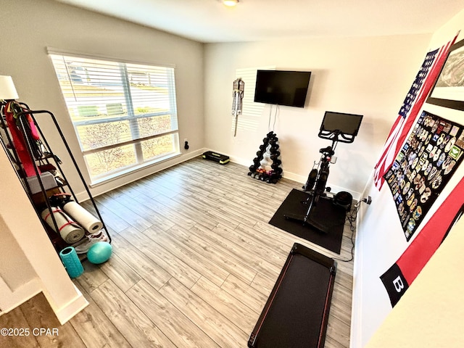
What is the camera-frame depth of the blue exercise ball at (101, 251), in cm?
184.6
